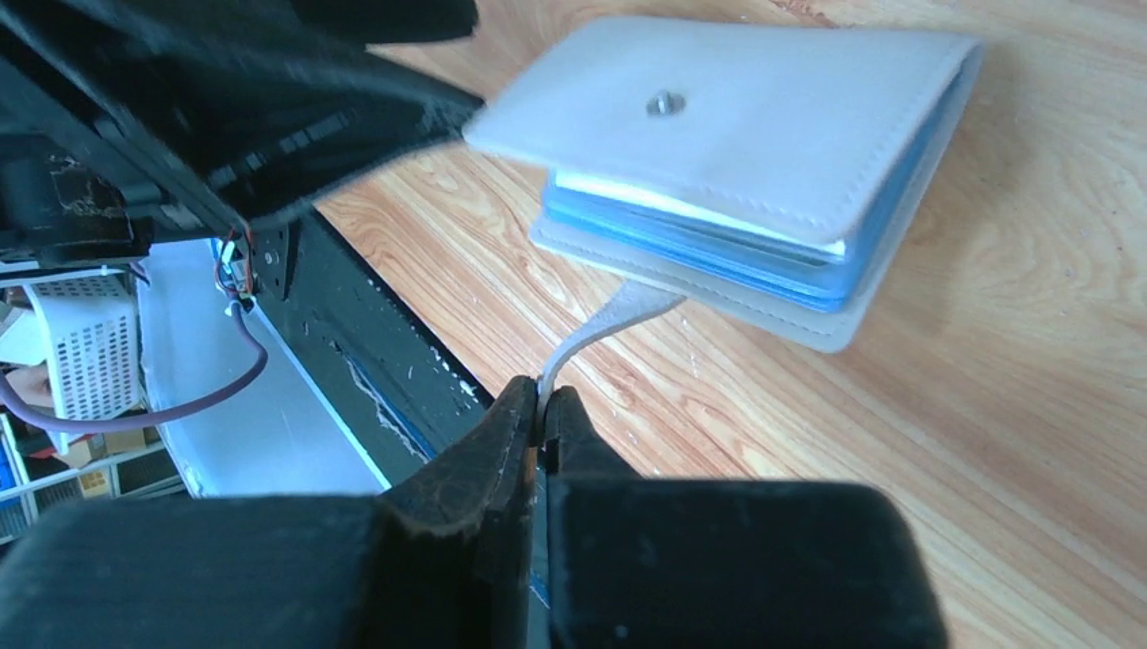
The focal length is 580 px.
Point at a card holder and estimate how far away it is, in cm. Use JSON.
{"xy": [774, 127], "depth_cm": 12.6}
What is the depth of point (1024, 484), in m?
0.147
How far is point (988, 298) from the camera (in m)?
0.144
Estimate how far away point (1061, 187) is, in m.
0.130
